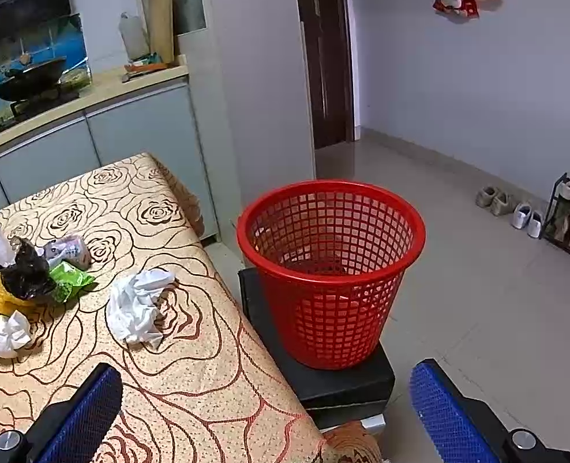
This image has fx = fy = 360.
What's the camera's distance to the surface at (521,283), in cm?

Approximately 116.9 centimetres.

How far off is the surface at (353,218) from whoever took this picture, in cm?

47.9 centimetres, roughly.

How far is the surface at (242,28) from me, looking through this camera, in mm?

Its depth is about 932 millimetres.

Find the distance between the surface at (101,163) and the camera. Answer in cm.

About 111.0 centimetres from the camera.

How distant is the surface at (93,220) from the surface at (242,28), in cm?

It's about 78.1 centimetres.

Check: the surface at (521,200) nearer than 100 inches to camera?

Yes.

